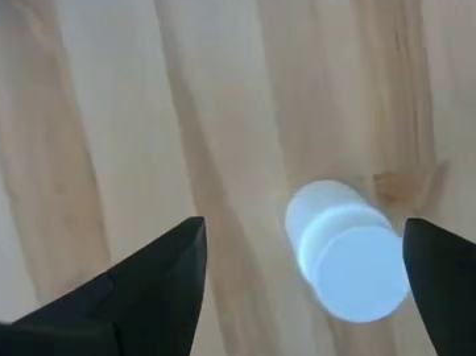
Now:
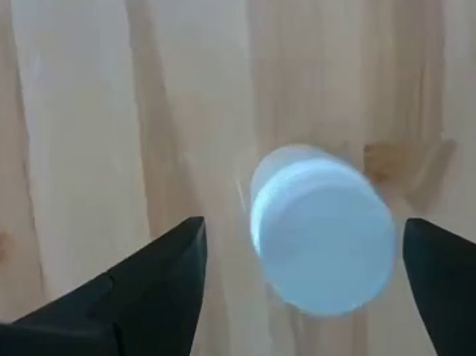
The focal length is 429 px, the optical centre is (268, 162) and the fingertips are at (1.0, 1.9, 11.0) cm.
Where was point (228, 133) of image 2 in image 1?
[263, 178]
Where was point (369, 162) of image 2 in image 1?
[379, 187]
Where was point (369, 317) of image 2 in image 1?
[394, 318]
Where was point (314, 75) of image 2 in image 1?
[327, 123]
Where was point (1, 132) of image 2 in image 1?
[79, 200]
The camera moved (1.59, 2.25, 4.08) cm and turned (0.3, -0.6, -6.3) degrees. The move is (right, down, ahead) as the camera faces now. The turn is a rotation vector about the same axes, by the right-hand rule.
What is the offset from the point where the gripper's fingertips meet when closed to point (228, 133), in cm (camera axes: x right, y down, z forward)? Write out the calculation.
In image 1: (263, 178)
Lens distortion: small
With the camera's turn undone = (263, 178) rotated by (-0.3, 0.6, 6.3) degrees = (266, 180)
Shift in y = 180 − 133 = 47 px
Pixels from centre = 180 − 162 = 18 px
Depth = (focal length × move down − pixels from centre × move ahead) / shift = (429 × 2.25 − 18 × 4.08) / 47 = (965.25 − 73.44) / 47 = 891.81 / 47 = 19.0 cm
Right of the camera = (x − centre x) × depth / focal length = (228 − 268) × 19.0 / 429 = -1.8 cm
Down from the camera = (y − centre y) × depth / focal length = (133 − 162) × 19.0 / 429 = -1.3 cm
From the fingertips = (right, down, depth) − fingertips = (-1.8, -1.3, 19.0) − (1.0, 1.9, 11.0) = (-2.8, -3.2, 8.0) cm
Between the fingers? no
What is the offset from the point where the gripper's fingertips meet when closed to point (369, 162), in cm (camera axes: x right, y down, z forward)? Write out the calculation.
In image 1: (379, 187)
Lens distortion: small
With the camera's turn undone = (379, 187) rotated by (-0.3, 0.6, 6.3) degrees = (380, 202)
Shift in y = 202 − 162 = 40 px
Pixels from centre = 202 − 162 = 40 px
Depth = (focal length × move down − pixels from centre × move ahead) / shift = (429 × 2.25 − 40 × 4.08) / 40 = (965.25 − 163.2) / 40 = 802.05 / 40 = 20.1 cm
Right of the camera = (x − centre x) × depth / focal length = (369 − 268) × 20.1 / 429 = 4.7 cm
Down from the camera = (y − centre y) × depth / focal length = (162 − 162) × 20.1 / 429 = 0.0 cm
From the fingertips = (right, down, depth) − fingertips = (4.7, 0.0, 20.1) − (1.0, 1.9, 11.0) = (3.7, -1.9, 9.1) cm
Between the fingers? no
